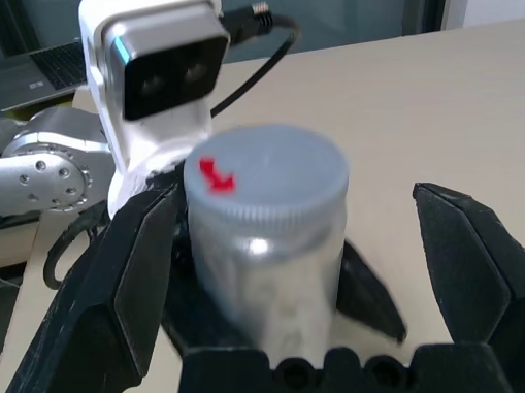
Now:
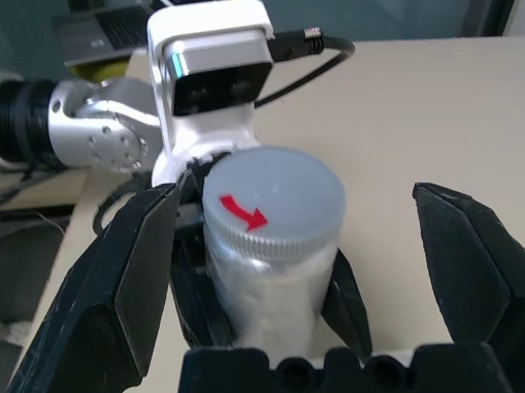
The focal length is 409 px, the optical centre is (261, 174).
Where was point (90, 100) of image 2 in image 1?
[18, 135]
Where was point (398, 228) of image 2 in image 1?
[378, 229]
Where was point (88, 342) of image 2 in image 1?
on the gripper
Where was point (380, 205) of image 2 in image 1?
[355, 209]
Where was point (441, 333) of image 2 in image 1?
[442, 334]
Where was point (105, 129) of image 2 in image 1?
[40, 164]
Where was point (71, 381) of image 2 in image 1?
on the gripper
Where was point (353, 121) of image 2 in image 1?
[313, 128]
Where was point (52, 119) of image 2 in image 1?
out of view
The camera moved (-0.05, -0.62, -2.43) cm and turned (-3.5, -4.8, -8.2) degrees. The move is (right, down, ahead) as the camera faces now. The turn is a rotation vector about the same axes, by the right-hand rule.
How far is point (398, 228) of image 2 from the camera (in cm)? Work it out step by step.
In image 1: (378, 229)
Lens distortion: small
Corrected for the turn = (378, 229) rotated by (3.5, 4.8, 8.2) degrees = (407, 224)
Disparity in x = 407 - 398 = 9 px, too small to triangulate
Depth by eye: about 37.1 cm
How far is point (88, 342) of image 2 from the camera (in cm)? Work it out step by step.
In image 1: it moves with the camera, so can't triangulate
Depth by eye: about 7.2 cm
